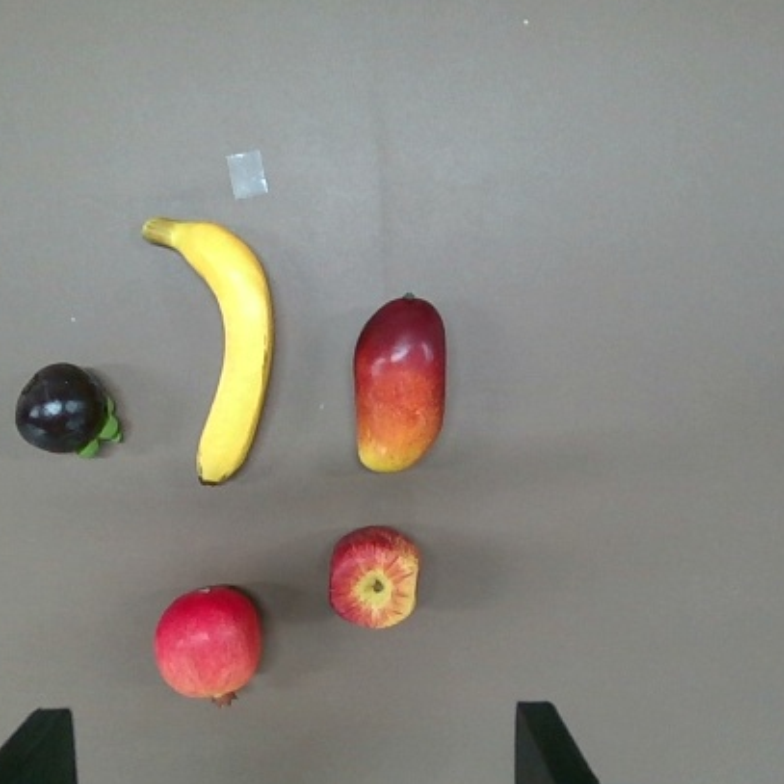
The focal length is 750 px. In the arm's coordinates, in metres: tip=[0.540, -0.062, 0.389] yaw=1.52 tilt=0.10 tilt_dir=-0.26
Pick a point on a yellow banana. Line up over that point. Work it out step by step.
Yellow banana: at (218, 257)
Going straight down, the gripper lands at: (344, 423)
Error right in the picture ≈ -0.082 m
Error up in the picture ≈ 0.120 m
Picture right, in the arm's axes = (cos(yaw), sin(yaw)) = (cos(1.52), sin(1.52)) = (0.051, 0.999)
Picture up, in the arm's axes = (-sin(yaw), cos(yaw)) = (-0.999, 0.051)
Move = error right × picture right + error up × picture up = -0.082 × (0.051, 0.999) + 0.120 × (-0.999, 0.051) = (-0.124, -0.076) m
Goal = tip + move = (0.540, -0.062) + (-0.124, -0.076) = (0.416, -0.138) m
Length of the move = √((-0.124)² + (-0.076)²) = 0.145 m
Lined up before moving (within 0.02 m)? 0.145 ≥ 0.02, so no
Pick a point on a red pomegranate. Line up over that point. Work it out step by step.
Red pomegranate: at (207, 642)
Going straight down, the gripper lands at: (344, 423)
Error right in the picture ≈ -0.095 m
Error up in the picture ≈ -0.140 m
Picture right, in the arm's axes = (cos(yaw), sin(yaw)) = (cos(1.52), sin(1.52)) = (0.051, 0.999)
Picture up, in the arm's axes = (-sin(yaw), cos(yaw)) = (-0.999, 0.051)
Move = error right × picture right + error up × picture up = -0.095 × (0.051, 0.999) + (-0.140) × (-0.999, 0.051) = (0.135, -0.102) m
Goal = tip + move = (0.540, -0.062) + (0.135, -0.102) = (0.675, -0.164) m
Length of the move = √(0.135² + (-0.102)²) = 0.169 m
Lined up before moving (within 0.02 m)? 0.169 ≥ 0.02, so no
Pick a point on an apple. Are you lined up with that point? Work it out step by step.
Apple: at (372, 574)
Going straight down, the gripper lands at: (344, 423)
Error right in the picture ≈ 0.019 m
Error up in the picture ≈ -0.097 m
Picture right, in the arm's axes = (cos(yaw), sin(yaw)) = (cos(1.52), sin(1.52)) = (0.051, 0.999)
Picture up, in the arm's axes = (-sin(yaw), cos(yaw)) = (-0.999, 0.051)
Move = error right × picture right + error up × picture up = 0.019 × (0.051, 0.999) + (-0.097) × (-0.999, 0.051) = (0.098, 0.014) m
Goal = tip + move = (0.540, -0.062) + (0.098, 0.014) = (0.638, -0.048) m
Length of the move = √(0.098² + 0.014²) = 0.099 m
Lined up (within 0.02 m)? 0.099 ≥ 0.02, so no
